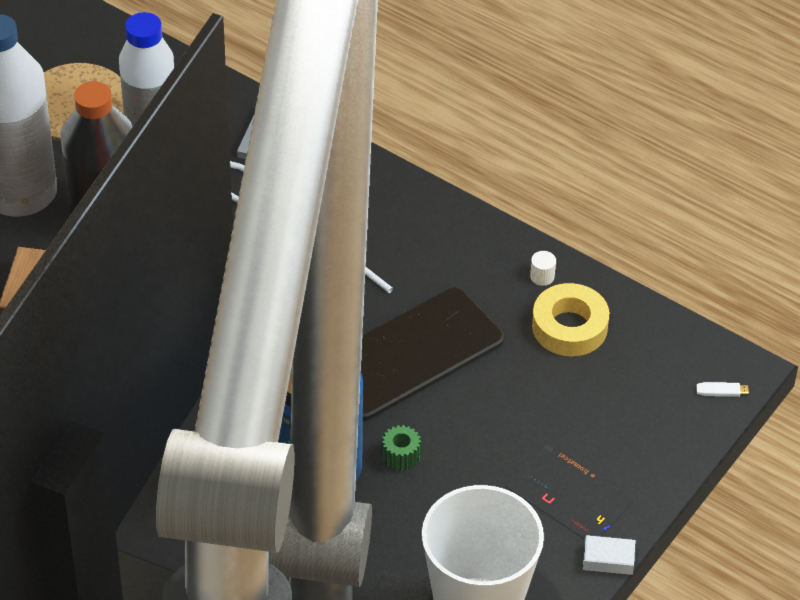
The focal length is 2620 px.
the plug at [721, 389] depth value (m) = 2.11
the block at [609, 555] depth value (m) = 1.99
the spot at pixel [247, 582] depth value (m) = 1.40
the phone at [423, 348] depth value (m) = 2.13
the cap at [543, 268] depth value (m) = 2.17
the spot at pixel [120, 489] depth value (m) = 1.87
measured depth of the spot at pixel [741, 391] (m) = 2.11
